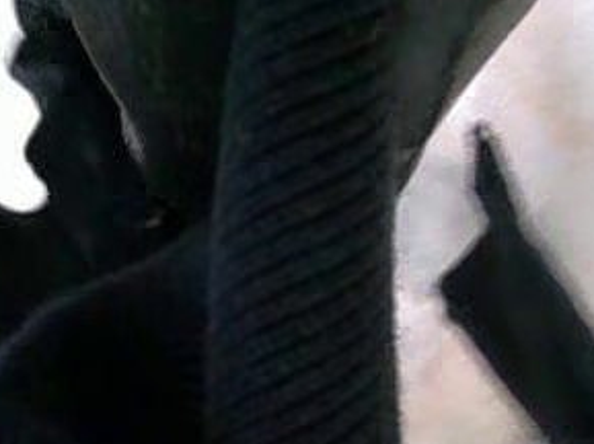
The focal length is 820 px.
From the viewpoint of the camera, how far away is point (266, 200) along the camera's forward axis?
5.6 cm

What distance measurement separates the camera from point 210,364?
0.059m

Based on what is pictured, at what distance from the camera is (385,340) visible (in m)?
0.060

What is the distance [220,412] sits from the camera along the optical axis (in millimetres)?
60

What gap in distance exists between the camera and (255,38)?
0.188 feet

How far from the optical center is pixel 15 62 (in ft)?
0.519

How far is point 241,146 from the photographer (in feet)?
0.185

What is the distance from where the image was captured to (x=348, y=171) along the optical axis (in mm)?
56
